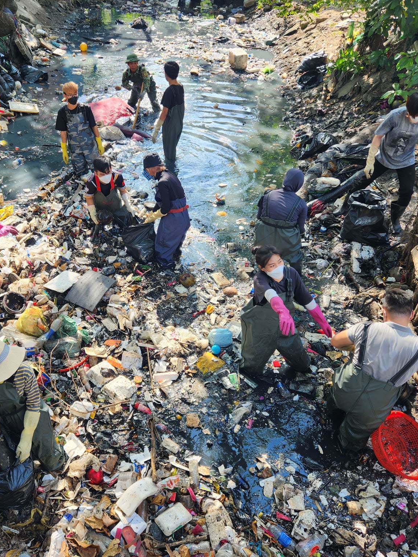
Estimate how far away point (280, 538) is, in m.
3.21
